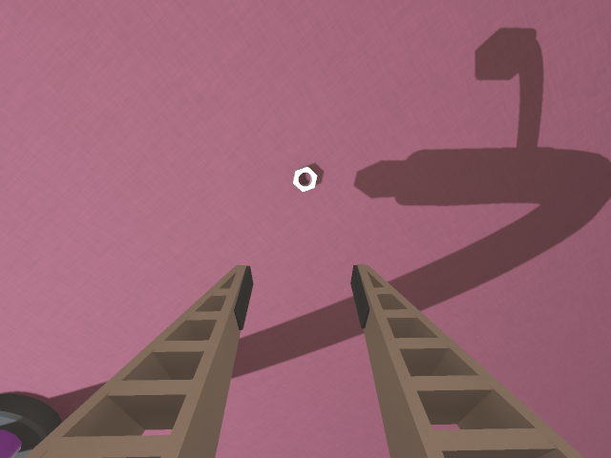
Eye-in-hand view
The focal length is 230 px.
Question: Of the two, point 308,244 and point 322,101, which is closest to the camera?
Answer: Point 322,101

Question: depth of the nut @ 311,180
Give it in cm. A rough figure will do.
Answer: 20 cm

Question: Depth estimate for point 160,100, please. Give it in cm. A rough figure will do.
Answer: 18 cm

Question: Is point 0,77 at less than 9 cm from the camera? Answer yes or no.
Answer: No

